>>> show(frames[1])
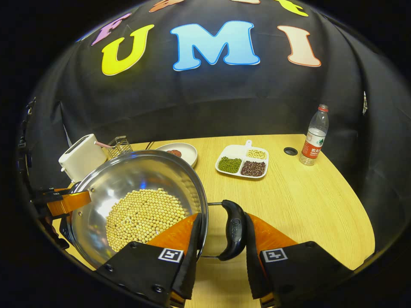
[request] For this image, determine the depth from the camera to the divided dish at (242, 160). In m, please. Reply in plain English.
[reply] Looks like 0.424 m.
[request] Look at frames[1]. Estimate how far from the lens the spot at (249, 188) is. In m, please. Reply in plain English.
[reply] The camera is 0.341 m from the spot at (249, 188).
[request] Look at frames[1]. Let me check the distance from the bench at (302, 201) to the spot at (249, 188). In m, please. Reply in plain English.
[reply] 0.149 m or so.
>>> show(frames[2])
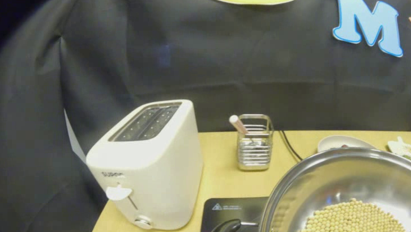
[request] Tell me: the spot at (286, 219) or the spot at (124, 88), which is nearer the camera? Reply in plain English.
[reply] It looks like the spot at (286, 219) is nearer.
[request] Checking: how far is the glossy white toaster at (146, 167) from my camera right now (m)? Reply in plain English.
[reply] Approximately 0.188 m.
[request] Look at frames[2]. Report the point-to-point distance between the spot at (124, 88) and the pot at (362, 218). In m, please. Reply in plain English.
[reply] It comes to 0.673 m.
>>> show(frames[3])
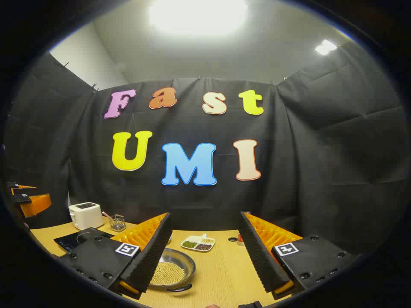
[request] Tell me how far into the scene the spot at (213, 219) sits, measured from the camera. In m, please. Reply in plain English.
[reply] Looks like 0.797 m.
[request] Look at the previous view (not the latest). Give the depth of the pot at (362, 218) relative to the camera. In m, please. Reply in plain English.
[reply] Close to 0.131 m.
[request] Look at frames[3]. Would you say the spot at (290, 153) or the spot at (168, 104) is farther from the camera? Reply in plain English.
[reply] I think the spot at (168, 104).
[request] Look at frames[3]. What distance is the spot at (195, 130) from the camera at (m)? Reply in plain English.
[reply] Approximately 0.936 m.
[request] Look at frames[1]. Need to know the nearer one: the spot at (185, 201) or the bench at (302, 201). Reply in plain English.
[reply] The nearer one is the spot at (185, 201).
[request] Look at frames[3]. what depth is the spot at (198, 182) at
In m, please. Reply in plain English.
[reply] It's about 0.850 m away.
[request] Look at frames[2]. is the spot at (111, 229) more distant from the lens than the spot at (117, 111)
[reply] No.
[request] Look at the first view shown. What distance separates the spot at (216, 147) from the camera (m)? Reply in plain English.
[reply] 0.543 m from the camera.
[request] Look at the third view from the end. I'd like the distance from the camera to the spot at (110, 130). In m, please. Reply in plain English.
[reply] The spot at (110, 130) sits about 0.634 m away.
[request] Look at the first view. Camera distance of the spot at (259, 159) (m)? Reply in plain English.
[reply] Roughly 0.413 m from the viewpoint.
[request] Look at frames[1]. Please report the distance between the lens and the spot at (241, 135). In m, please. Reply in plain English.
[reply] The depth is 0.611 m.
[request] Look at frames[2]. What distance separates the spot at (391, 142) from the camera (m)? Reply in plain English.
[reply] It's roughly 0.353 m from the lens.
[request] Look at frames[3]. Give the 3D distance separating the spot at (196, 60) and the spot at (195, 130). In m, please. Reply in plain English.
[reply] ~1.876 m
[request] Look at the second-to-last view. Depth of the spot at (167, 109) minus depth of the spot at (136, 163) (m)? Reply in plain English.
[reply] Around 0.160 m deeper.
